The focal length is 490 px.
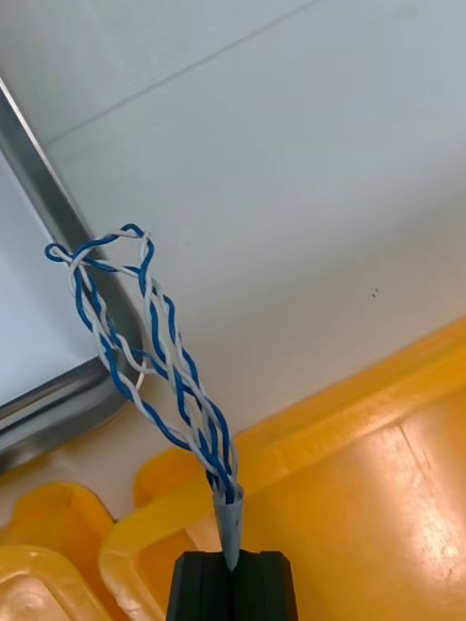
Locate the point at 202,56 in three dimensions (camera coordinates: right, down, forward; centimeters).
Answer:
(-1.4, -12.0, 23.3)

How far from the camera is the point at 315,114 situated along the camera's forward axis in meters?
0.24

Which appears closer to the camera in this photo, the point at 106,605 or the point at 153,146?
the point at 106,605

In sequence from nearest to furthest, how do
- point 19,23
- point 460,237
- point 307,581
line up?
point 19,23, point 460,237, point 307,581

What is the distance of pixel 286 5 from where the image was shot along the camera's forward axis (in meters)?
0.23

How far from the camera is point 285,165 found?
0.799 ft

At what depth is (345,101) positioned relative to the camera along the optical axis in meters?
0.24

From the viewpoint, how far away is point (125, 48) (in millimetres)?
230

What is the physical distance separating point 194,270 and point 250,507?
0.14m

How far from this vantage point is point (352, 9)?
234 millimetres

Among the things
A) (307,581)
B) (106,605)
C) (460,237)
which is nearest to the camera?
(106,605)

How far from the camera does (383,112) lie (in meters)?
0.24

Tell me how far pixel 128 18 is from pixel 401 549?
317mm

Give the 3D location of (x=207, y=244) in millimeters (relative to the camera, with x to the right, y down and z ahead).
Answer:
(-13, -33, 246)

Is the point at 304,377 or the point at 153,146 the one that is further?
the point at 304,377

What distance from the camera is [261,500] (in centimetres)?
26.8

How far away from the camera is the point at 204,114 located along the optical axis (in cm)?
23.7

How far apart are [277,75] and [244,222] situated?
71 millimetres

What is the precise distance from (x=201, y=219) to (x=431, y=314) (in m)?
0.13

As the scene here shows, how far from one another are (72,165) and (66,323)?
0.08 m

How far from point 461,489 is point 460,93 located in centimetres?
21.5

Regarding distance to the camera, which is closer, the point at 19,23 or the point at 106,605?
the point at 106,605

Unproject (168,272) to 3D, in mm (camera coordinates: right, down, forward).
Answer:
(-33, -19, 247)
